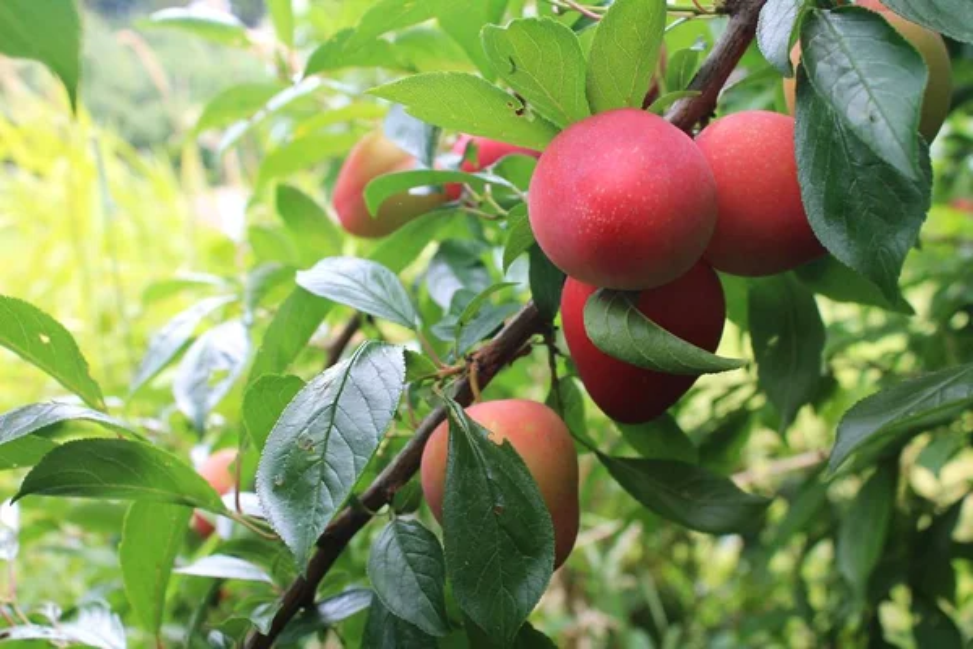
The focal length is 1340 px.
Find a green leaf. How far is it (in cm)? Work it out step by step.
Location: (855, 195)
Edges: (798, 67), (897, 294)
Size in the image = √((897 - 798)² + (294 - 67)²) = 248 px
Physical size ≈ 6.3 cm
Depth = focal length × physical size / size in the image = 1340 × 6.3 / 248 = 34.0 cm
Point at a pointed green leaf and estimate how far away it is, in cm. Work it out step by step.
Location: (328, 443)
Edges: (278, 532), (385, 344)
Size in the image = √((385 - 278)² + (532 - 344)²) = 216 px
Physical size ≈ 5.5 cm
Depth = focal length × physical size / size in the image = 1340 × 5.5 / 216 = 34.1 cm
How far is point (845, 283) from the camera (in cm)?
43.4
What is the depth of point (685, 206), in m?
0.34
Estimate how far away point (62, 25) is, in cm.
29.8
